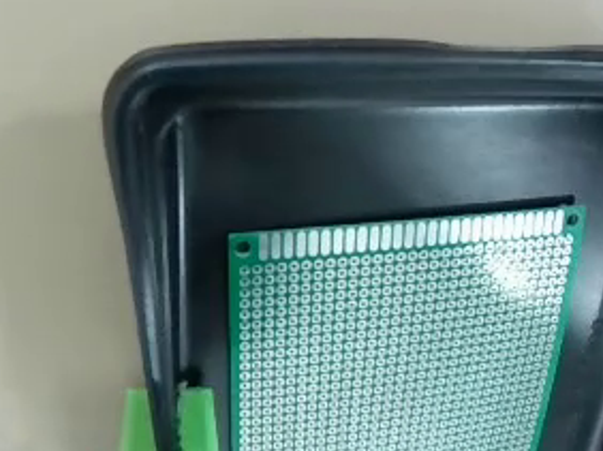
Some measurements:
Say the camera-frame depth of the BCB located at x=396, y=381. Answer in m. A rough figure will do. About 0.16 m.
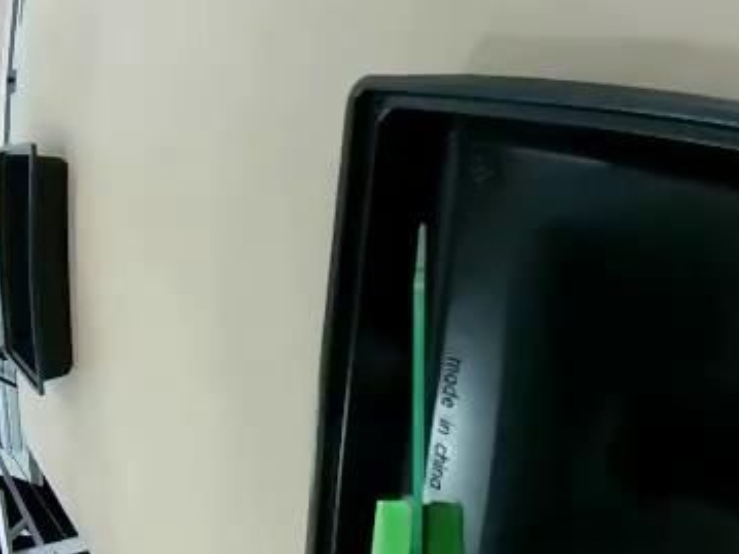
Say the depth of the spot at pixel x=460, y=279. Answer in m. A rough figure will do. About 0.21 m.
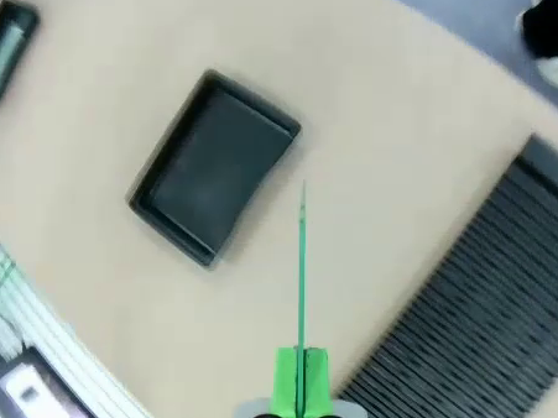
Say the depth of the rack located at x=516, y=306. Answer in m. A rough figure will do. About 0.39 m.
